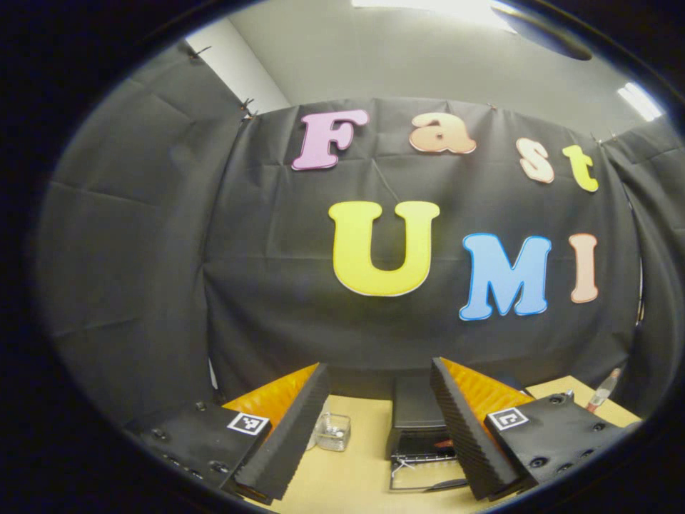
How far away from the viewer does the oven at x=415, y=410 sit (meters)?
0.359 meters
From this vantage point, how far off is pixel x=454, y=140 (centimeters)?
68.8 centimeters
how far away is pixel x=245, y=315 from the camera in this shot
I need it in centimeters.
74.4 centimeters
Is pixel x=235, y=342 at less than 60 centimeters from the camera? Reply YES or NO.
NO
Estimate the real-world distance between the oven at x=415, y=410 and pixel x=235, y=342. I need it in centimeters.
69.5 centimeters
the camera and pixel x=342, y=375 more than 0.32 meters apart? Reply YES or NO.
YES
